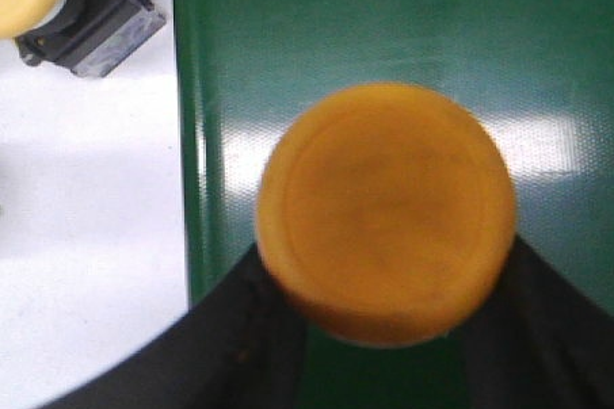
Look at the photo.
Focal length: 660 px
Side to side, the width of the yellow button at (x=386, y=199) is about 3.8cm.
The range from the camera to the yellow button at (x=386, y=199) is 9.7cm.
